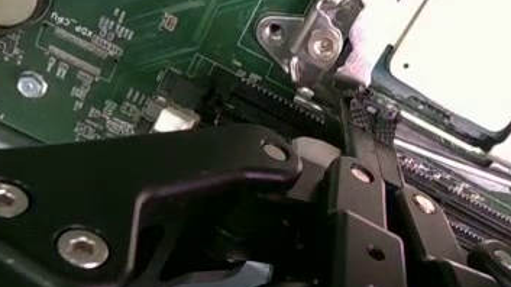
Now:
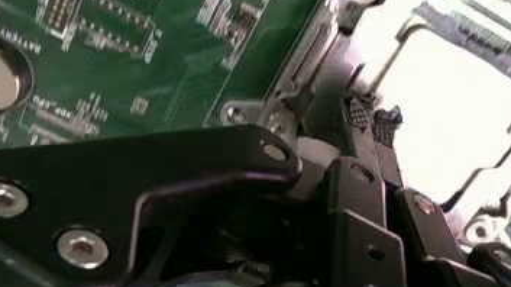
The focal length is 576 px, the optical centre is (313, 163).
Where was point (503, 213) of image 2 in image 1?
out of view
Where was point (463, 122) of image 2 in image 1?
out of view
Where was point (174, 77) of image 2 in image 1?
out of view
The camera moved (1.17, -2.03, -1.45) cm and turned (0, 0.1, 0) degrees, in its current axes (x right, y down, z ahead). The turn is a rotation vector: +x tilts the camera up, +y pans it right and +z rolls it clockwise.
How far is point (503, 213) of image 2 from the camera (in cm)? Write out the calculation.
In image 1: out of view, so can't triangulate
Depth by eye ≈ 17.5 cm
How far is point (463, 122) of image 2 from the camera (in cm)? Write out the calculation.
In image 1: out of view, so can't triangulate
Depth by eye ≈ 15.8 cm
